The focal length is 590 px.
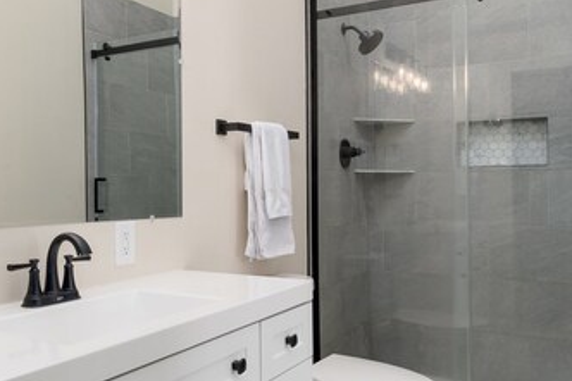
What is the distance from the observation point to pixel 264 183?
2145 millimetres

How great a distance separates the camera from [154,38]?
5.79 feet

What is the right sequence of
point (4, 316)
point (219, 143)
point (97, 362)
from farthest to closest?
1. point (219, 143)
2. point (4, 316)
3. point (97, 362)

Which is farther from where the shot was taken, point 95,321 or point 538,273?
point 538,273

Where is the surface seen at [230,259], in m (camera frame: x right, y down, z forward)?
(-0.20, 0.24, 2.09)

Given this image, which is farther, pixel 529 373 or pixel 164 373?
pixel 529 373

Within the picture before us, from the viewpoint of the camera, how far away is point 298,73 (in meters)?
2.63

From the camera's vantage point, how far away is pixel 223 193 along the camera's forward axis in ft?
6.72

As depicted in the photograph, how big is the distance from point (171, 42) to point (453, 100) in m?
1.60

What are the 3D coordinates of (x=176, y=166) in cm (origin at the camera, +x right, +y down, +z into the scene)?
(-35, -8, 183)

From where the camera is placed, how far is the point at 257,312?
4.42 feet

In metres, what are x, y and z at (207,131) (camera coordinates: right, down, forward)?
(-0.27, -0.20, 1.97)

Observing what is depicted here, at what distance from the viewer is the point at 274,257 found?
230 centimetres

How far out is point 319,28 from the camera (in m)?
2.75

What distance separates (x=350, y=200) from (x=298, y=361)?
1508 millimetres

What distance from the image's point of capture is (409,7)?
2.92 m

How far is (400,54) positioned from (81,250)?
6.90 feet

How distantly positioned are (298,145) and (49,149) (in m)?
1.38

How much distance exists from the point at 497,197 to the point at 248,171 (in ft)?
5.19

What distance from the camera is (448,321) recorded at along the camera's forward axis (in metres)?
2.89

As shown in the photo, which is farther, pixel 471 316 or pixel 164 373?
pixel 471 316

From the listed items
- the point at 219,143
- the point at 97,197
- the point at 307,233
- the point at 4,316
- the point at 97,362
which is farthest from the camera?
the point at 307,233

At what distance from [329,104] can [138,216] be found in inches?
54.9
